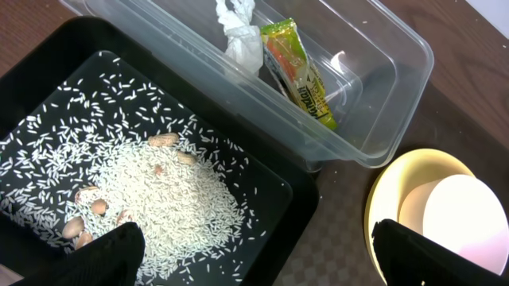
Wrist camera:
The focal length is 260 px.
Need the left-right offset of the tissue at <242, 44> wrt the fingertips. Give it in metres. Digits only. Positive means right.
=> -0.013
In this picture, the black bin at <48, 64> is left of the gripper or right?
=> left
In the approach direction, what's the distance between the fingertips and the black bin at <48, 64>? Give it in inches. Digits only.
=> 6.0
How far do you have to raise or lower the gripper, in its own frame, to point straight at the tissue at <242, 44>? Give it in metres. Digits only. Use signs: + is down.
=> -0.049
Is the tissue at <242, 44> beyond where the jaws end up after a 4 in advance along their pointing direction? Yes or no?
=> Yes.
